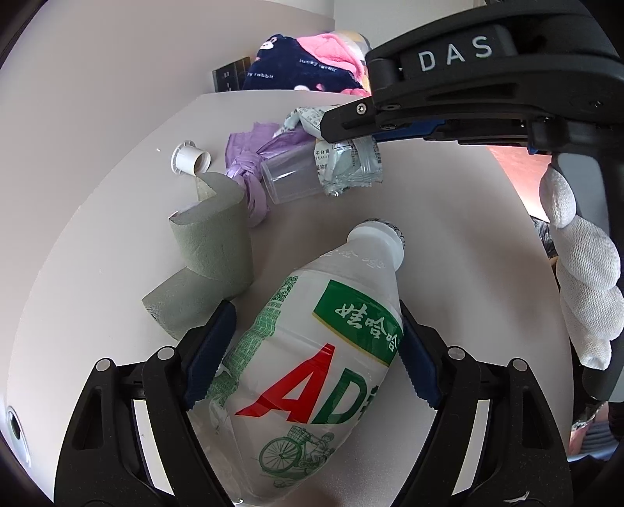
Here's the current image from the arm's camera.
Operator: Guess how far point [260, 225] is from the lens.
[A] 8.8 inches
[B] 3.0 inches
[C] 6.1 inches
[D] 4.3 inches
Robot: [C]
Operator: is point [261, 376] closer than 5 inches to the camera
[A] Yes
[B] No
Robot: [A]
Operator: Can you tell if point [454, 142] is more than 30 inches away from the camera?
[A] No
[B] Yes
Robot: [A]
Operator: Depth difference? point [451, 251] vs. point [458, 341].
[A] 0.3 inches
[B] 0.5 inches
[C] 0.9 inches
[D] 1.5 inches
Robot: [D]
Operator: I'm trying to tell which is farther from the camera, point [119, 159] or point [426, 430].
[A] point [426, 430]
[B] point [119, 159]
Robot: [B]
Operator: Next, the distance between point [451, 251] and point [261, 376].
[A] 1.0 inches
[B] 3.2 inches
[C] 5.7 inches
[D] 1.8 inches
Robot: [C]
